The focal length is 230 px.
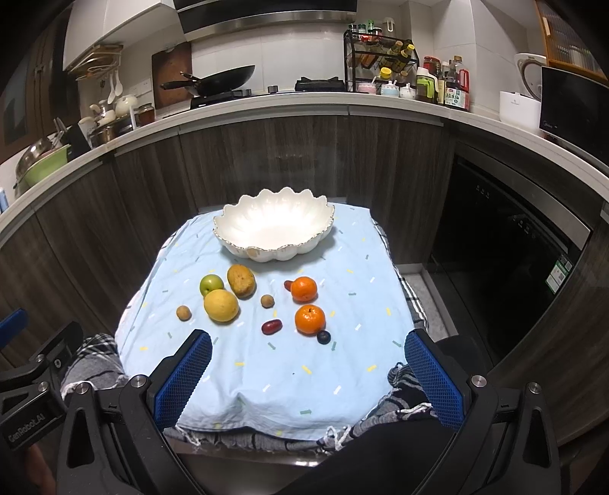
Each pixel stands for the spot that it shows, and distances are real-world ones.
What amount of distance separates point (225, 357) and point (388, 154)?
0.765 meters

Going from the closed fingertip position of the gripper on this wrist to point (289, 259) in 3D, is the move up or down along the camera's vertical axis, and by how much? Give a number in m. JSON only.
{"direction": "up", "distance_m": 0.044}

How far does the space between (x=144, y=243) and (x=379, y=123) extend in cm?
111.0

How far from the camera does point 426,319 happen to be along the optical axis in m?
0.358

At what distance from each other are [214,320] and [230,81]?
0.920 meters

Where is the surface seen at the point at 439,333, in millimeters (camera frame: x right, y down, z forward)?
(547, 296, 839)

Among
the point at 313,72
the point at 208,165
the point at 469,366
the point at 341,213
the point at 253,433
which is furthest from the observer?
the point at 313,72

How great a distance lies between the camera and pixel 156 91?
2.835 ft

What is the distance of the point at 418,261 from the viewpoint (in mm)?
1029

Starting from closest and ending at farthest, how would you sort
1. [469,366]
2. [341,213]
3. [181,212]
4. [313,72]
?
[469,366] < [341,213] < [181,212] < [313,72]

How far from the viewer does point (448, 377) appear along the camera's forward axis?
67 millimetres

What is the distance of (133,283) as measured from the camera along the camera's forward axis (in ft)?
2.854

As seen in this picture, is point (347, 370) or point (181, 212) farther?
point (181, 212)

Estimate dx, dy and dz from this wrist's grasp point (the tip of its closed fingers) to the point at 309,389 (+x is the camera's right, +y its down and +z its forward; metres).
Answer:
(0.001, 0.129, 0.148)

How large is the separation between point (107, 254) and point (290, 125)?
85.7 cm

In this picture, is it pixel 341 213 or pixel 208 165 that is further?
pixel 208 165

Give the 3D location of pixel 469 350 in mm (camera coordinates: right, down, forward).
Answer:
(237, 128, 267)

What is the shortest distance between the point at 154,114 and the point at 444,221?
5.175 ft

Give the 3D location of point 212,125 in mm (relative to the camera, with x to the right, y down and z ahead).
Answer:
(-314, -454, 637)

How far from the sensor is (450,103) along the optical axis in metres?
0.611

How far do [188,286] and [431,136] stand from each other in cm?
87.1

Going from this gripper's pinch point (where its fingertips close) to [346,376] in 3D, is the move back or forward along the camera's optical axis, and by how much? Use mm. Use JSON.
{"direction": "forward", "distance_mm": 161}

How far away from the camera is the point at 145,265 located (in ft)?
3.180

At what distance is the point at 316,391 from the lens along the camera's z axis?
0.901ft

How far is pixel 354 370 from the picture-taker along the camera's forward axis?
0.296 metres

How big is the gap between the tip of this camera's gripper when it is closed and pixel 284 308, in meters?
0.270

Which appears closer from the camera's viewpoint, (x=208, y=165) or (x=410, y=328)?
(x=410, y=328)
